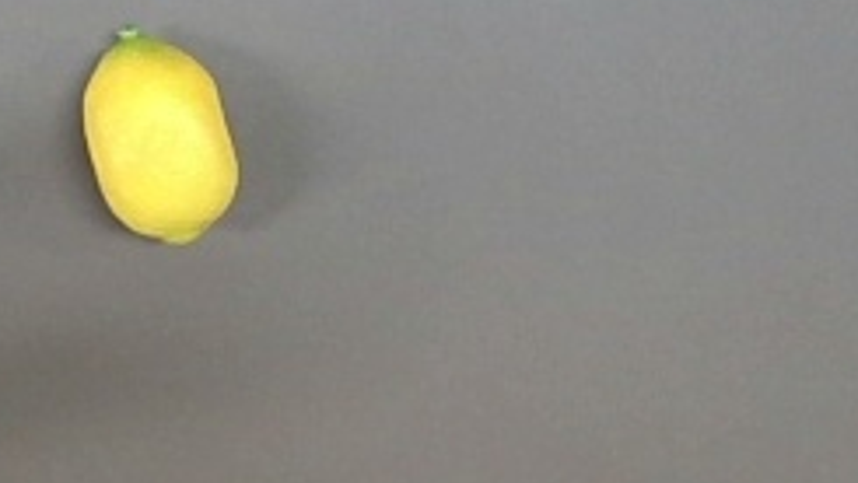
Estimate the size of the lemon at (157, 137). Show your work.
Real size ≈ 9.5 cm
Edges: (125, 29), (189, 244)
Size in the image = √((189 − 125)² + (244 − 29)²) = 224 px
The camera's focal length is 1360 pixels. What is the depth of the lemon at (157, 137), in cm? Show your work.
Distance = focal length × real size ÷ size in the image = 1360 × 9.5 ÷ 224 = 57.7 cm
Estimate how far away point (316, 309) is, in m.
0.625
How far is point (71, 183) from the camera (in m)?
0.612
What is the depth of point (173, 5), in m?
0.596
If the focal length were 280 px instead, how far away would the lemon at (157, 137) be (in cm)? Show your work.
Distance = focal length × real size ÷ size in the image = 280 × 9.5 ÷ 224 = 11.9 cm
